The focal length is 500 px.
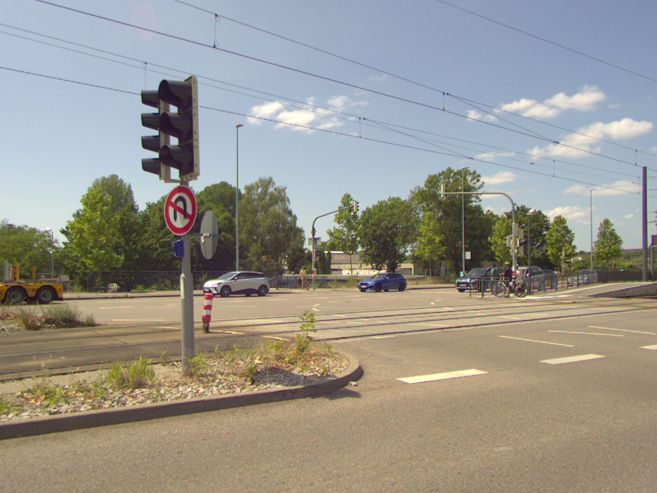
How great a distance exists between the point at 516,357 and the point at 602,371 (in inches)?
43.9

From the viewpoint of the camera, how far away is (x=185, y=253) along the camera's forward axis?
67.1m

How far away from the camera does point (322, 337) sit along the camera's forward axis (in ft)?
29.9

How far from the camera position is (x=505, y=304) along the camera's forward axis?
60.0 feet

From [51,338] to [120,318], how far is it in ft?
12.4

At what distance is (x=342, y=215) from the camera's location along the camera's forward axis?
1857 inches

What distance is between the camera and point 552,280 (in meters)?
33.9

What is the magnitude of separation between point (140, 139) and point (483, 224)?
3031 inches

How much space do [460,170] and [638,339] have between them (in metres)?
70.0

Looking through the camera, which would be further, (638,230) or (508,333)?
(638,230)

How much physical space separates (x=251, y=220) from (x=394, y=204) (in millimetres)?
22860

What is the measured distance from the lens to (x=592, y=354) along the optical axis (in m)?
8.51

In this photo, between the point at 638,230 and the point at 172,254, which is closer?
the point at 638,230

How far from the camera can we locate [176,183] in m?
6.19

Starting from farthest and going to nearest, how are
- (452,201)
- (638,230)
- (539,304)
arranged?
(452,201), (638,230), (539,304)

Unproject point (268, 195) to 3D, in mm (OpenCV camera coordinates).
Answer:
(-8831, -7117, 72321)

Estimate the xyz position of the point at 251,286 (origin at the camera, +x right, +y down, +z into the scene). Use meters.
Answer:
(-4.76, 2.37, 30.48)

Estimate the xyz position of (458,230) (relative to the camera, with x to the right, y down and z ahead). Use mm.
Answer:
(18814, -2222, 77002)

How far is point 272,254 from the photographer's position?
230 ft

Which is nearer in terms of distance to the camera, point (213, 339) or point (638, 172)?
point (213, 339)

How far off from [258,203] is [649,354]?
6401 cm

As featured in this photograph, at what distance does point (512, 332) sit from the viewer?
1075cm

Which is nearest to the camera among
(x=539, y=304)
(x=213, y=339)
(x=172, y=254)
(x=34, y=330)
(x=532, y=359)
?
(x=532, y=359)
